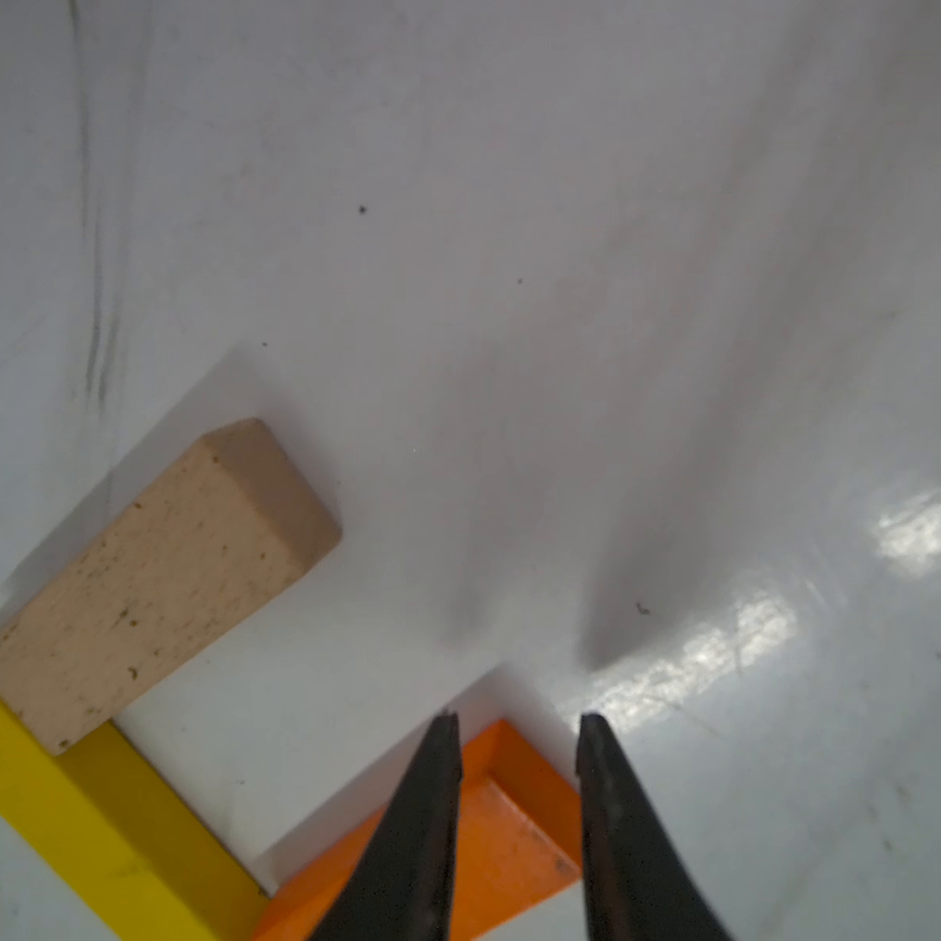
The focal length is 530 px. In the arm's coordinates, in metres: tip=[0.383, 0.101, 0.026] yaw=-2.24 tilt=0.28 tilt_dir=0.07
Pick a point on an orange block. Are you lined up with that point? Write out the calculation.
Orange block: pixel (518, 805)
Where the gripper would land: (531, 690)
Error right in the image ≈ 0.000 m
Error up in the image ≈ -0.015 m
Image right, in the arm's axes = (cos(yaw), sin(yaw)) = (cos(-2.24), sin(-2.24)) = (-0.620, -0.784)
Image up, in the arm's axes = (-sin(yaw), cos(yaw)) = (0.784, -0.620)
Move = error right * image right + error up * image up = 0.000 * (-0.620, -0.784) + (-0.015) * (0.784, -0.620) = (-0.012, 0.009) m
Target = tip + move = (0.383, 0.101) + (-0.012, 0.009) = (0.371, 0.110) m
Length of the move = sqrt((-0.012)^2 + 0.009^2) = 0.015 m
Lined up (within 0.02 m)? 0.015 < 0.02, so yes
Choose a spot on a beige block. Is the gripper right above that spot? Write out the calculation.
Beige block: pixel (226, 531)
Where the gripper would land: (531, 690)
Error right in the image ≈ -0.054 m
Error up in the image ≈ 0.035 m
Image right, in the arm's axes = (cos(yaw), sin(yaw)) = (cos(-2.24), sin(-2.24)) = (-0.620, -0.784)
Image up, in the arm's axes = (-sin(yaw), cos(yaw)) = (0.784, -0.620)
Move = error right * image right + error up * image up = -0.054 * (-0.620, -0.784) + 0.035 * (0.784, -0.620) = (0.061, 0.021) m
Target = tip + move = (0.383, 0.101) + (0.061, 0.021) = (0.444, 0.122) m
Length of the move = sqrt(0.061^2 + 0.021^2) = 0.065 m
Lined up (within 0.02 m)? 0.065 >= 0.02, so no
